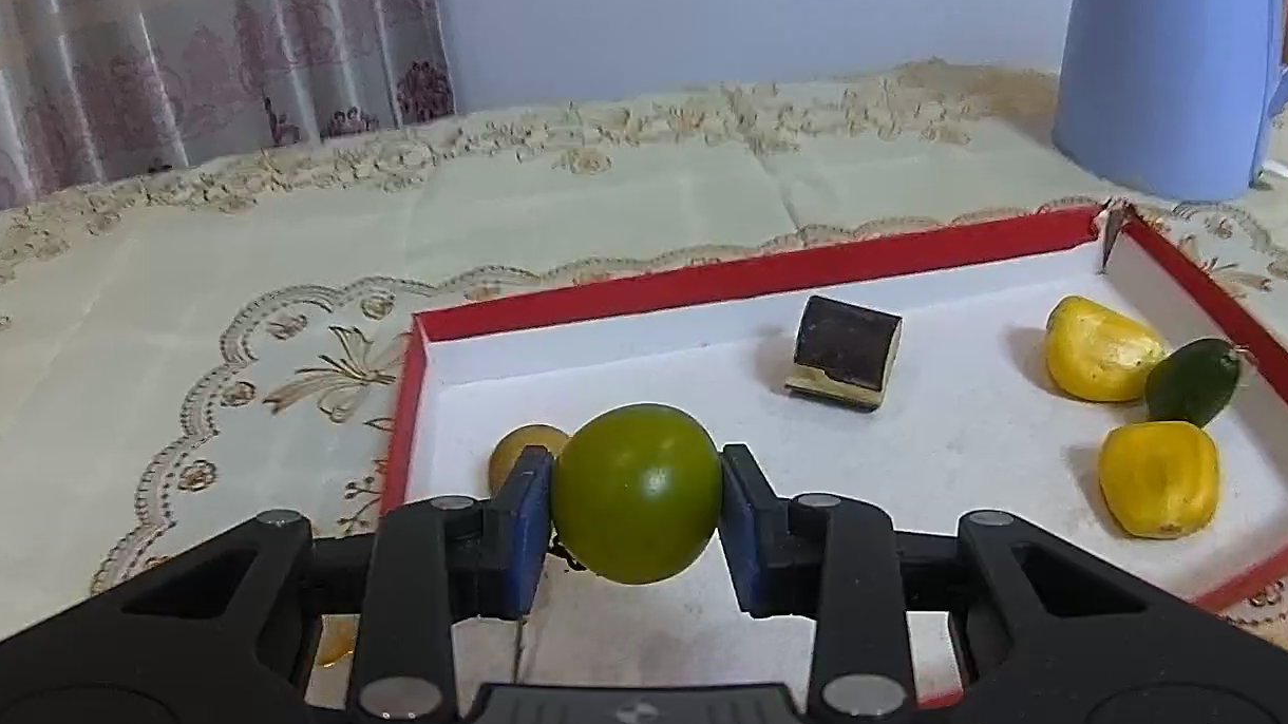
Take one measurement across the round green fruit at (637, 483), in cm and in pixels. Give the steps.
True size ≈ 3.3 cm
Endpoints: (637, 403), (637, 585)
Apparent size = 585 − 403 = 182 px
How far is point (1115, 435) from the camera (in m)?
0.226
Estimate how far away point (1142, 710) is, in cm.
5.0
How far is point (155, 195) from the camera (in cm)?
53.6
